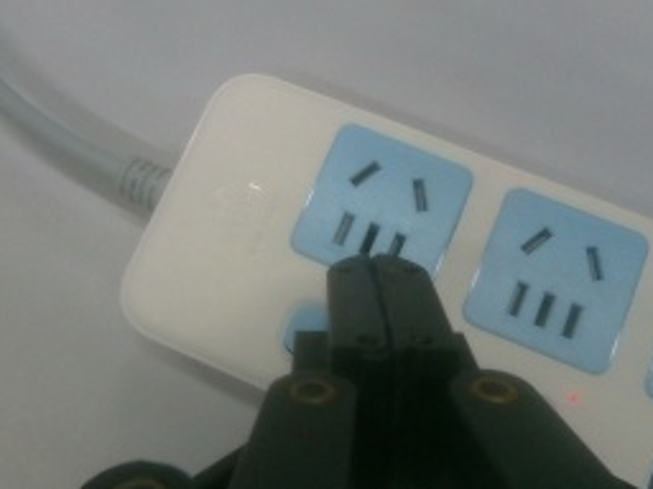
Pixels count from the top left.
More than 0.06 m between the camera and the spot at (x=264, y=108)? yep
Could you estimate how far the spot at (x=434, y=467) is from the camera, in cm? about 8 cm
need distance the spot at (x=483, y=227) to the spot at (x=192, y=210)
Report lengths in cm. about 7 cm
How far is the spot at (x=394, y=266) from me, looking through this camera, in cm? about 10 cm
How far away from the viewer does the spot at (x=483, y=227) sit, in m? about 0.13 m
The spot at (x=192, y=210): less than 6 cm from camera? nope
